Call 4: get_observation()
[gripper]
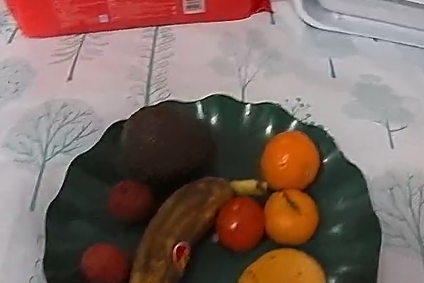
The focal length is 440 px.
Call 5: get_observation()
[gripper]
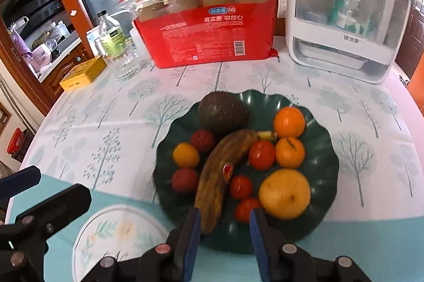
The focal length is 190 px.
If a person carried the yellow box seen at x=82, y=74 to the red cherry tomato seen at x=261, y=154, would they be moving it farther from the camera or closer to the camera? closer
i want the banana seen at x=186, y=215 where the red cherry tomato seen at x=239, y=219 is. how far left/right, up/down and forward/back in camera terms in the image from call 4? right by 3.6 centimetres, down by 0.3 centimetres, forward by 0.3 centimetres
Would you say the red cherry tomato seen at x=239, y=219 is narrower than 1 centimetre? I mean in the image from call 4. nope
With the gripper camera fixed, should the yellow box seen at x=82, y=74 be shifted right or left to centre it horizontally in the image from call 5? right
